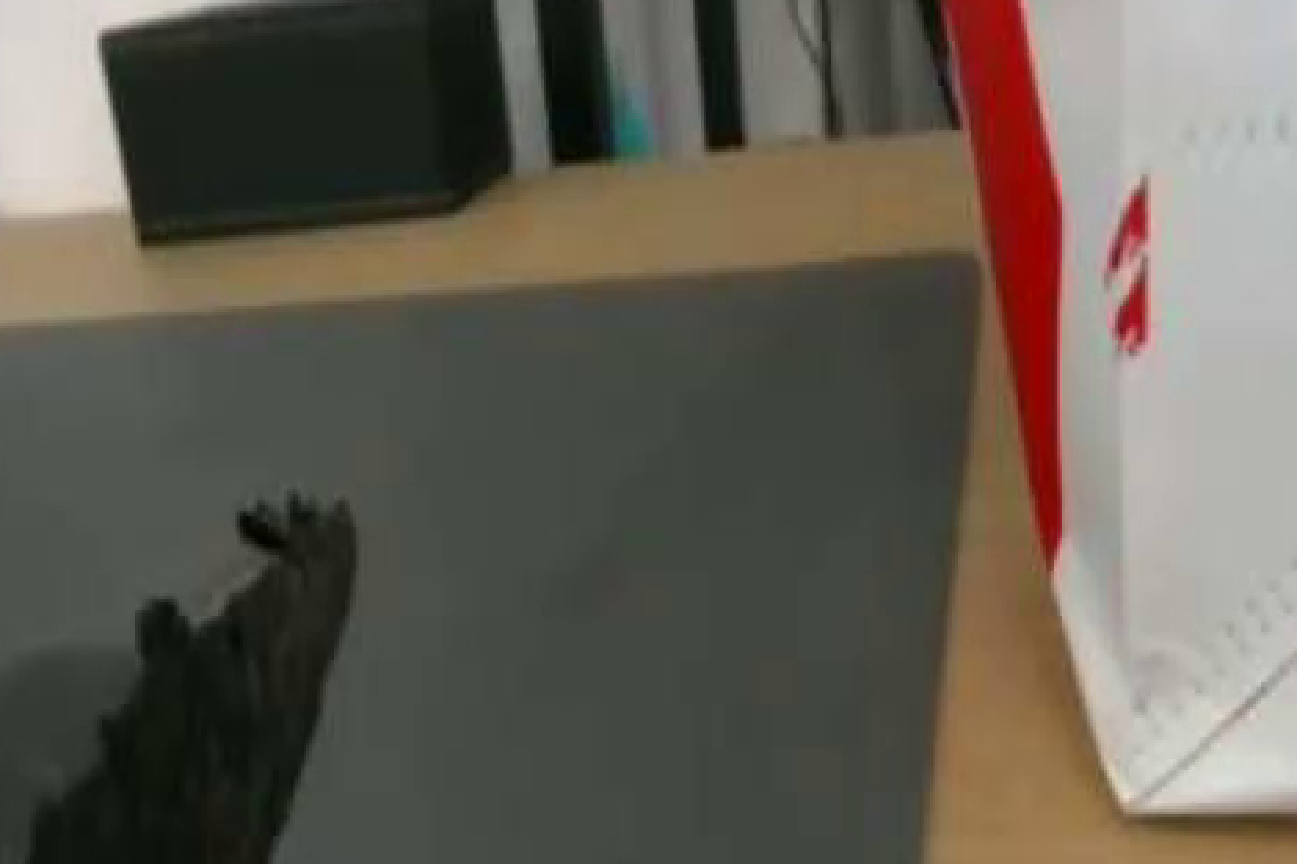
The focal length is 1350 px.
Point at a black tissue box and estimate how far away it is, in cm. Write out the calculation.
Pixel: (351, 103)
Opposite edges: (119, 136), (500, 87)
Span in pixels = sqrt((500 - 119)**2 + (136 - 87)**2) = 384 px
Physical span ~ 22.4 cm
Depth = focal length * physical span / span in pixels = 1350 * 22.4 / 384 = 78.7 cm
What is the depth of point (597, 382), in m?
0.520
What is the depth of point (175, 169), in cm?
80.2
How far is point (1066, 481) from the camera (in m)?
0.266
